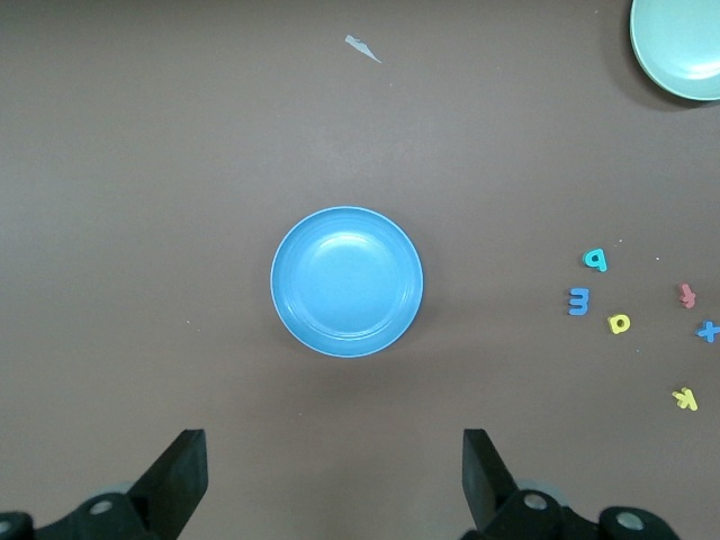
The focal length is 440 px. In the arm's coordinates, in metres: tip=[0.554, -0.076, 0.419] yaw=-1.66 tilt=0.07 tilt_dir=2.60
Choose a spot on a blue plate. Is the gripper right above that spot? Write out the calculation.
Blue plate: at (347, 281)
Where the gripper would land: (365, 274)
Gap right in the picture ≈ -0.024 m
Gap up in the picture ≈ -0.010 m
Picture right, in the arm's axes = (cos(yaw), sin(yaw)) = (cos(-1.66), sin(-1.66)) = (-0.089, -0.996)
Picture up, in the arm's axes = (-sin(yaw), cos(yaw)) = (0.996, -0.089)
Move = gap right × picture right + gap up × picture up = -0.024 × (-0.089, -0.996) + (-0.010) × (0.996, -0.089) = (-0.008, 0.025) m
Target = tip + move = (0.554, -0.076) + (-0.008, 0.025) = (0.546, -0.051) m
Distance to move = √((-0.008)² + 0.025²) = 0.026 m
Lined up (within 0.02 m)? 0.026 ≥ 0.02, so no
